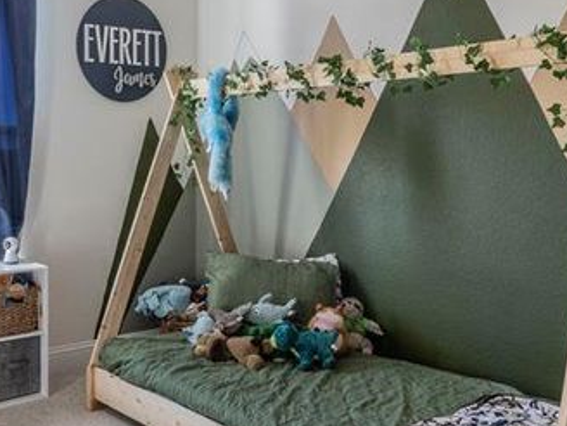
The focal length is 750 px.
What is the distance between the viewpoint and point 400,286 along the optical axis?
3.71 metres

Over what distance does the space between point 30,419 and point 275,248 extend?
1.61 metres

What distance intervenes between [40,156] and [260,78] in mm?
1364

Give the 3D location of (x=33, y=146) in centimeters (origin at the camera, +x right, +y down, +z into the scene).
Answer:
(-135, -36, 385)

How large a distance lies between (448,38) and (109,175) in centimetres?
194

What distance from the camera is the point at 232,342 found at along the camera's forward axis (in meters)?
3.40

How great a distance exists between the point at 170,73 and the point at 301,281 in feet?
3.95

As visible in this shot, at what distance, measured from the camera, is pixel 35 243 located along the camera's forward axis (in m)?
3.91

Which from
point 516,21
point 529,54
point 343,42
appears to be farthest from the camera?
point 343,42

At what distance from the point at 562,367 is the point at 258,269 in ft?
4.55

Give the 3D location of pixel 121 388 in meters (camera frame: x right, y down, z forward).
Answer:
(-0.75, 0.80, 3.40)

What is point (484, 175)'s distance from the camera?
3398 mm

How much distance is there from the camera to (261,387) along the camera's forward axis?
3065 millimetres

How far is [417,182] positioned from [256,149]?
1.05 m

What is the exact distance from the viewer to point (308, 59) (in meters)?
4.02

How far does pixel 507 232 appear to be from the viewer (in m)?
3.35

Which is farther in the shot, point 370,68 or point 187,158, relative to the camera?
point 187,158

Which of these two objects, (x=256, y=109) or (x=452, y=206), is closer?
(x=452, y=206)

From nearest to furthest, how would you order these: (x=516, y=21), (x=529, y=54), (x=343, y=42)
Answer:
(x=529, y=54) → (x=516, y=21) → (x=343, y=42)

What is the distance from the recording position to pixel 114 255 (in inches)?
167

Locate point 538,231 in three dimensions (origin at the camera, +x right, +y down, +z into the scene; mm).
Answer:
(994, 62, 3261)

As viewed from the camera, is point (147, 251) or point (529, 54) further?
point (147, 251)

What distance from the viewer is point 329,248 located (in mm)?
3996
